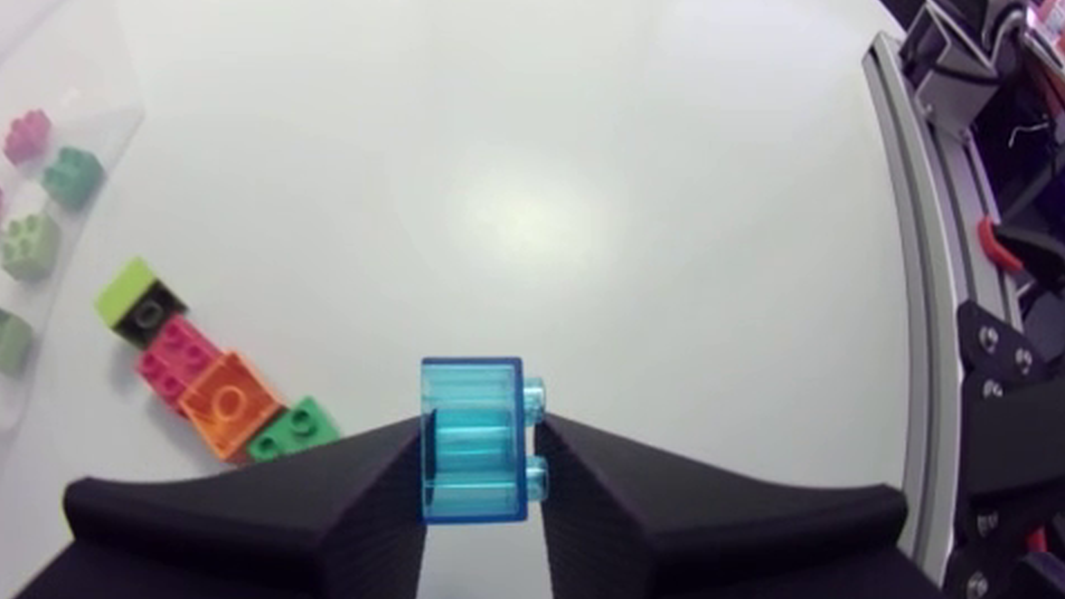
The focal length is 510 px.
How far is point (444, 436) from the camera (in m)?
0.096
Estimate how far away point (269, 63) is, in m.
0.289
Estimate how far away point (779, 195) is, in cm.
24.3
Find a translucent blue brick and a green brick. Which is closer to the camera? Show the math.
Translucent blue brick: at (470, 441), depth ≈ 9.5 cm
Green brick: at (294, 430), depth ≈ 16.3 cm
Comparison: 9.5 < 16.3
Answer: translucent blue brick
